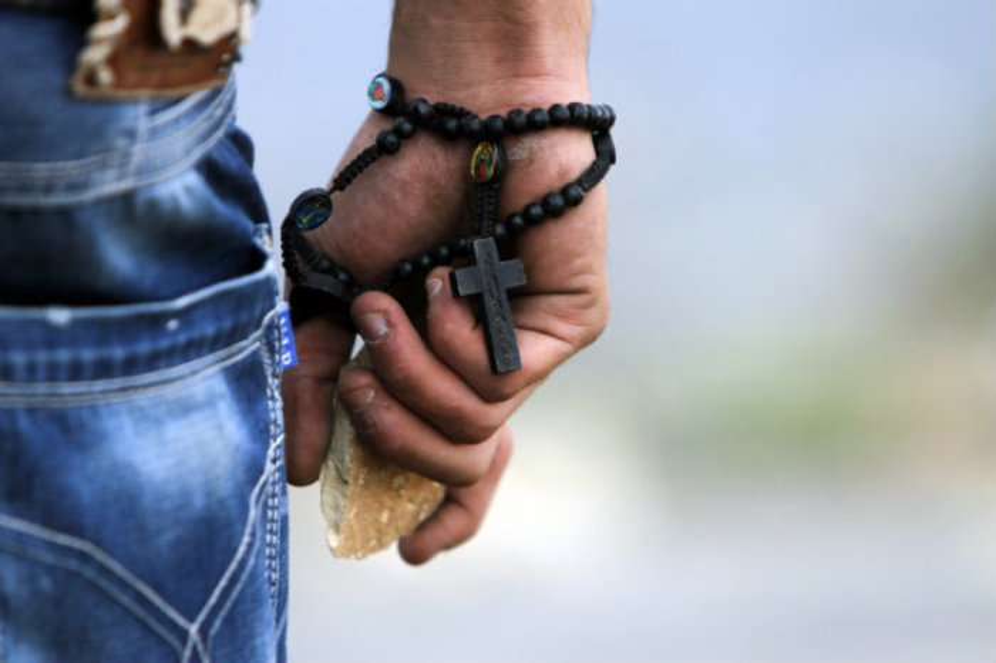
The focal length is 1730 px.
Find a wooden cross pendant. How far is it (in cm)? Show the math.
Position in the image: (493, 300)
Edges: (481, 238), (507, 372)
Size in the image = √((507 − 481)² + (372 − 238)²) = 136 px
Actual size ≈ 4.5 cm
Distance = focal length × actual size / size in the image = 1730 × 4.5 / 136 = 57.2 cm
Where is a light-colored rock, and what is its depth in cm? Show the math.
Position in the image: (369, 492)
Edges: (350, 363), (387, 545)
Size in the image = √((387 − 350)² + (545 − 363)²) = 186 px
Actual size ≈ 7.0 cm
Distance = focal length × actual size / size in the image = 1730 × 7.0 / 186 = 65.1 cm
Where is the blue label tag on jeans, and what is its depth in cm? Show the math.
Position in the image: (286, 339)
Edges: (283, 302), (289, 367)
Size in the image = √((289 − 283)² + (367 − 302)²) = 65 px
Actual size ≈ 2.1 cm
Distance = focal length × actual size / size in the image = 1730 × 2.1 / 65 = 55.9 cm
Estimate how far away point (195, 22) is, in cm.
43.9
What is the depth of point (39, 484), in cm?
43.9
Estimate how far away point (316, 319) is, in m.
0.619
